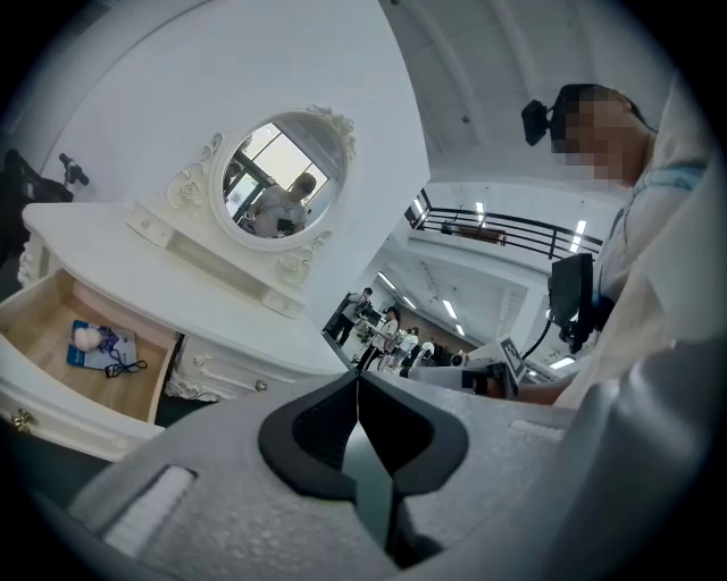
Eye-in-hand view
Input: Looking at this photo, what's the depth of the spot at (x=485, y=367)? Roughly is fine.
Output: approximately 17 cm
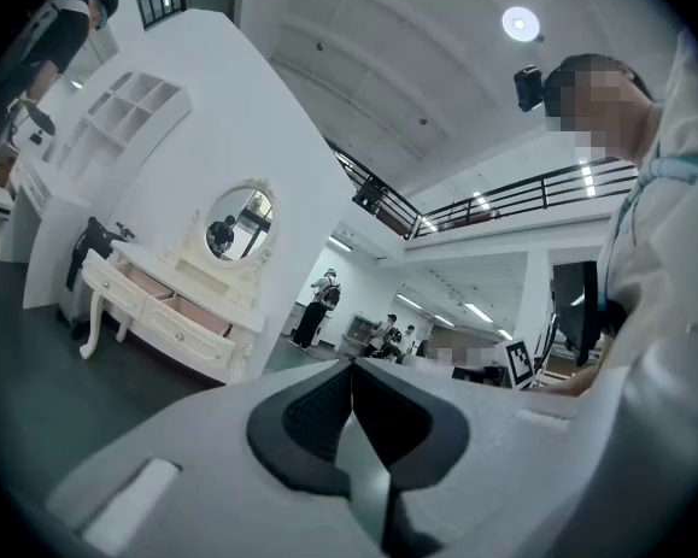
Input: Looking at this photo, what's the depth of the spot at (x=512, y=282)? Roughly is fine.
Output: approximately 258 cm
